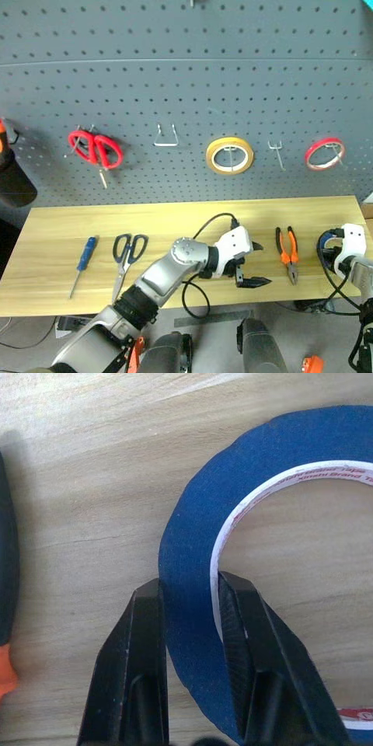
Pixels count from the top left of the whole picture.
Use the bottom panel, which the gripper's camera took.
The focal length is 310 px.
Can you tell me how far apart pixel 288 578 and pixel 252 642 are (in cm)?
5.0

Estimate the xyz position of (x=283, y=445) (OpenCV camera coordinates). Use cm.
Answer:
(3.1, -3.6, 10.0)

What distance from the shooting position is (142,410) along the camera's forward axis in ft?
0.395

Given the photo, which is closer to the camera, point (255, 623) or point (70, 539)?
point (255, 623)

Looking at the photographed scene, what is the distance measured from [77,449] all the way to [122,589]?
6.0cm

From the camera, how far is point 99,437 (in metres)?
0.121

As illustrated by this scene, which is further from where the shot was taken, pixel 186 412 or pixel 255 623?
pixel 186 412

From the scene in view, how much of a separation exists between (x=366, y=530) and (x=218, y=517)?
5.3cm

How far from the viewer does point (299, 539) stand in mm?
111

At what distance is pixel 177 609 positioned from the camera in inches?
3.89

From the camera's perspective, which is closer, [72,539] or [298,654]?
[298,654]

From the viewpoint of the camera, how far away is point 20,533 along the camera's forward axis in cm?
12.1

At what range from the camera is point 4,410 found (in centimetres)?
12.6

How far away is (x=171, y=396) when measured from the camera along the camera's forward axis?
120 mm

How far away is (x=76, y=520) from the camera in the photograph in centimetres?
11.9

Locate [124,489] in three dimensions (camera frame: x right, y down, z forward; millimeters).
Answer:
(-24, -27, 119)

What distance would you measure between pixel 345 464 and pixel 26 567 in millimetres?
121

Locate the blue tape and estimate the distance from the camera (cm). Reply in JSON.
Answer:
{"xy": [192, 543], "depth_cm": 9.9}
